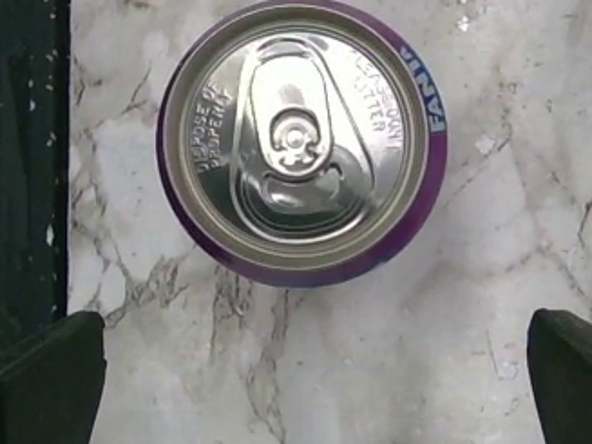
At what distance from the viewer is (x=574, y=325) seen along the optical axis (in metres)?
0.13

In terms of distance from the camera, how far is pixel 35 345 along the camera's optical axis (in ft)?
0.40

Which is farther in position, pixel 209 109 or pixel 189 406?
pixel 189 406

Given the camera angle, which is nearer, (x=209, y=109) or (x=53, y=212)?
(x=209, y=109)

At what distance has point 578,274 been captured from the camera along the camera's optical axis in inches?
9.90

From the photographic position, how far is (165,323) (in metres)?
0.27

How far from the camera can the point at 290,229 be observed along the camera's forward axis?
0.15 m

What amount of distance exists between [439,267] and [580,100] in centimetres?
7.8

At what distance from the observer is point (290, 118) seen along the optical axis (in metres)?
0.14

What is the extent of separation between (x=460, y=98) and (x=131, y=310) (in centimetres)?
14.3

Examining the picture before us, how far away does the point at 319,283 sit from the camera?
150 mm

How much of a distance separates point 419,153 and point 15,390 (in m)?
0.09

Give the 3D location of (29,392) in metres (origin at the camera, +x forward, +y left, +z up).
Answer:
(0.114, 0.041, -0.027)

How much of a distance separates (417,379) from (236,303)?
0.236 feet

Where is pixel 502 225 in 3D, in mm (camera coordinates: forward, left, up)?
(253, -75, -1)

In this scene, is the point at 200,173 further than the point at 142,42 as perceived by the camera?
No

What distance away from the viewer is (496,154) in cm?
25.2

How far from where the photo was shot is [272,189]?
0.15 m

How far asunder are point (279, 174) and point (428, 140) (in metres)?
0.03

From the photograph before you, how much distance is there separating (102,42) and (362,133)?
0.503 ft

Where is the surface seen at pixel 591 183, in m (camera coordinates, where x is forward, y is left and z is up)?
(0.250, -0.106, 0.014)
